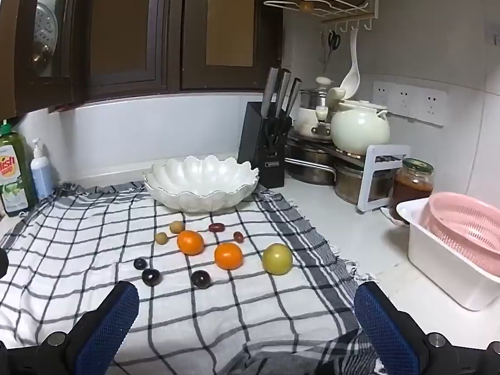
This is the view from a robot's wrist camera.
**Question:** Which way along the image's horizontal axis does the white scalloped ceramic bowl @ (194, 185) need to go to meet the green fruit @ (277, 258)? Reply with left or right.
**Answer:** right

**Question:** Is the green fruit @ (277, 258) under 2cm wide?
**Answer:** no

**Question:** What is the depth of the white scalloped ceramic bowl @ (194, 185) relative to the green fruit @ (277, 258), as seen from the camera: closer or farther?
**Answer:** farther

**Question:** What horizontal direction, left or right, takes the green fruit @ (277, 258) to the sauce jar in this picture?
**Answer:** right

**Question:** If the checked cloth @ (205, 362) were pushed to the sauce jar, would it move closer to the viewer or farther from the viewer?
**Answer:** farther

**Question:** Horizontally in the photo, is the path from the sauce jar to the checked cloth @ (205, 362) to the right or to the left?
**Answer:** left

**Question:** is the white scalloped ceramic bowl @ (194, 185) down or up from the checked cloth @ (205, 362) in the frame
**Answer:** up

